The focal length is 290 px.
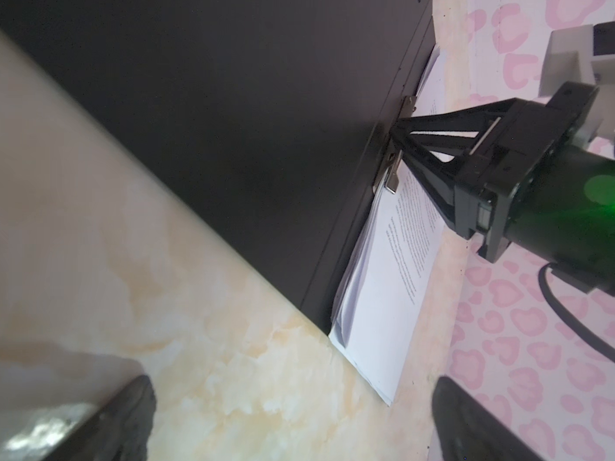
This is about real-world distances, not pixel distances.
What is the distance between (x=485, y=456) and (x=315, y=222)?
0.110 m

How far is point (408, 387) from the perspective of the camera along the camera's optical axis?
422 millimetres

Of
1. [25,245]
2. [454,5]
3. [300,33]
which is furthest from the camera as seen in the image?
[454,5]

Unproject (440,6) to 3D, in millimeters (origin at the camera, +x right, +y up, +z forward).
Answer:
(143, 226, 321)

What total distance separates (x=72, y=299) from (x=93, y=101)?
0.152 ft

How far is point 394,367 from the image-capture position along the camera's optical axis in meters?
0.336

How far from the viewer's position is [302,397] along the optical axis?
0.569 feet

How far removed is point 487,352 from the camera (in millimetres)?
778

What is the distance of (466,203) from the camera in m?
0.172

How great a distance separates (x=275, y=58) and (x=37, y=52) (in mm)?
81

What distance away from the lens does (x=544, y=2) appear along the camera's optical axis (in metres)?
0.438

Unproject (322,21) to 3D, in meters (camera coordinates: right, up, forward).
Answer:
(0.007, 0.096, 0.143)

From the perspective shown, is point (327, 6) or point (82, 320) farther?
point (327, 6)

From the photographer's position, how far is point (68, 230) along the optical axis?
0.222 feet

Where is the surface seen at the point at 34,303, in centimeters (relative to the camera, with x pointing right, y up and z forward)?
(-6.3, -1.6, 6.4)

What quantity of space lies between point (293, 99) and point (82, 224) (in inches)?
3.80

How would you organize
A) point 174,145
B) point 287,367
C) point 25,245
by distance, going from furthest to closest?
point 287,367
point 174,145
point 25,245

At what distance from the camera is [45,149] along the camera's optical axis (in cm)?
6.2

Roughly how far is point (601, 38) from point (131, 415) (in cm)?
29.0

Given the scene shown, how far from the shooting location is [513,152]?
14.6 centimetres

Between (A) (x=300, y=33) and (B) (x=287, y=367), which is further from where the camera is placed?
(B) (x=287, y=367)

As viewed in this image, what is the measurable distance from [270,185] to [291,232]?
27mm

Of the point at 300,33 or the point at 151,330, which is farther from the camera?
the point at 300,33
